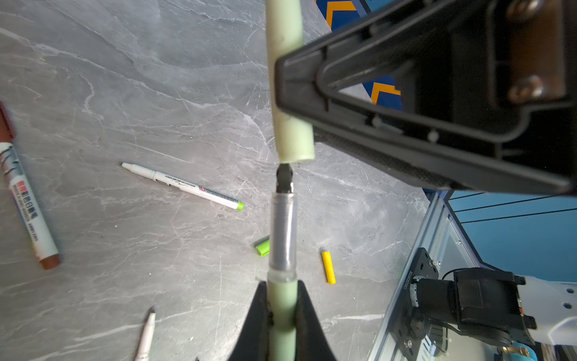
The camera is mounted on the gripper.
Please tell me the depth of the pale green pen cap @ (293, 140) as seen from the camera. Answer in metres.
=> 0.066m
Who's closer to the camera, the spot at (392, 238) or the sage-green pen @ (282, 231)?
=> the sage-green pen @ (282, 231)
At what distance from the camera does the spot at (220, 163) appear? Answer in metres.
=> 0.259m
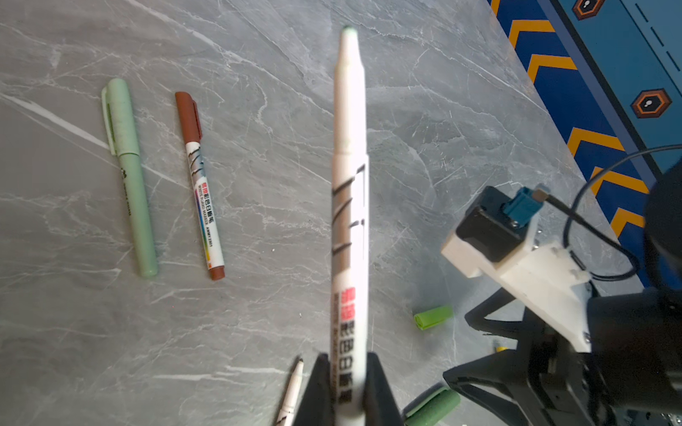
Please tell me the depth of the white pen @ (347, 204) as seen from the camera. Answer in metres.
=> 0.073m
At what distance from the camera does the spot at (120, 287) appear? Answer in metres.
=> 0.186m
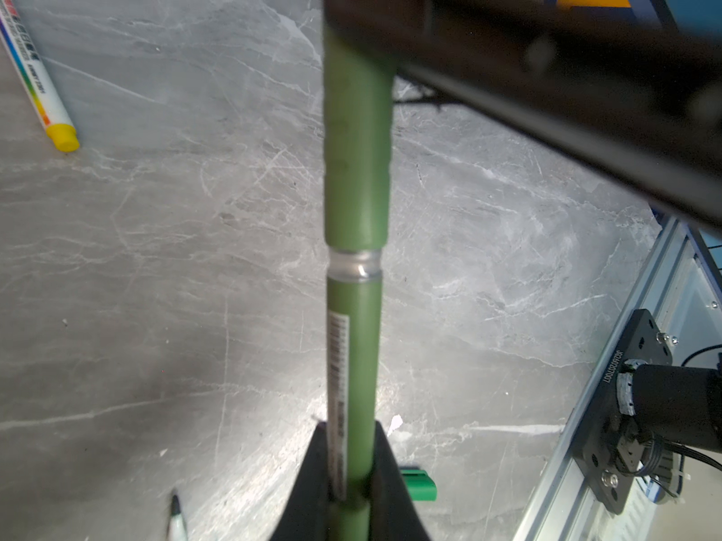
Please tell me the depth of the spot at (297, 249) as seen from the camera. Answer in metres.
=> 0.182m
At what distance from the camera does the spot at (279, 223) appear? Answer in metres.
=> 0.179m
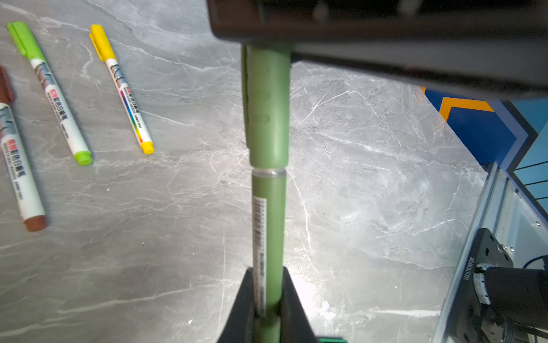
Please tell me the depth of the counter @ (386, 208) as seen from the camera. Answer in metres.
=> 0.267m
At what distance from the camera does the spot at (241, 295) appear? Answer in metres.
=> 0.070m
